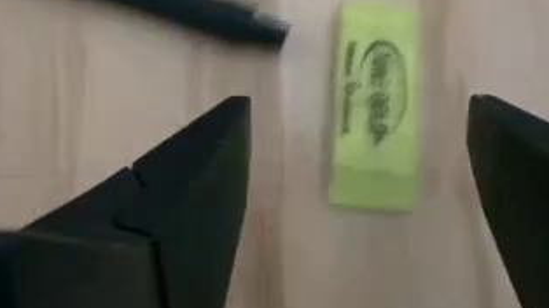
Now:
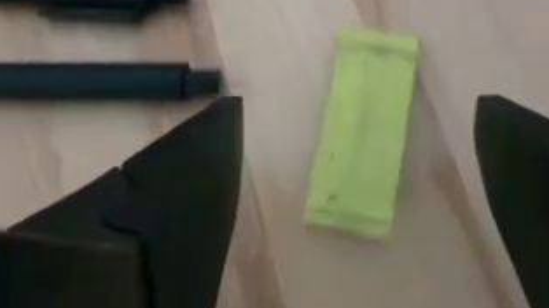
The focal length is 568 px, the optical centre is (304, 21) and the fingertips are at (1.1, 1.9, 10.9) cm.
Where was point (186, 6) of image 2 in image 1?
out of view
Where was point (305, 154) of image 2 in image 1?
[333, 121]
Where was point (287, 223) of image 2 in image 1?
[303, 180]
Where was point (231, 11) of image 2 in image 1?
out of view
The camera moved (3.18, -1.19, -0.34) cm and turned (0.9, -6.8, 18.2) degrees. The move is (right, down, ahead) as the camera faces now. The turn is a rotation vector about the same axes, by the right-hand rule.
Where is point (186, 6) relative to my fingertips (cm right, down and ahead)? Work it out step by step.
Match in image 1: out of view, so can't triangulate
Depth ≈ 15.6 cm
Right of the camera = (x - centre x) * depth / focal length = (186 - 304) * 15.6 / 568 = -3.2 cm
Down from the camera = (y - centre y) * depth / focal length = (6 - 21) * 15.6 / 568 = -0.4 cm
From the fingertips = (right, down, depth) - fingertips = (-3.2, -0.4, 15.6) - (1.1, 1.9, 10.9) = (-4.3, -2.3, 4.7) cm
Between the fingers? no
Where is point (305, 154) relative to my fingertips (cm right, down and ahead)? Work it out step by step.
Match in image 1: (333, 121)
Lens distortion: small
With the camera's turn undone = (333, 121) rotated by (-0.9, 6.8, -18.2) degrees = (432, 107)
Parallax in x = 432 - 305 = 127 px
Pixels from centre = 432 - 304 = 128 px
Depth = (focal length * move right - pixels from centre * move ahead) / parallax = (568 * 3.18 - 128 * (-0.34)) / 127 = (1806.24 - (-43.52)) / 127 = 1849.76 / 127 = 14.6 cm
Right of the camera = (x - centre x) * depth / focal length = (305 - 304) * 14.6 / 568 = 0.0 cm
Down from the camera = (y - centre y) * depth / focal length = (154 - 21) * 14.6 / 568 = 3.4 cm
From the fingertips = (right, down, depth) - fingertips = (0.0, 3.4, 14.6) - (1.1, 1.9, 10.9) = (-1.1, 1.5, 3.7) cm
Between the fingers? no
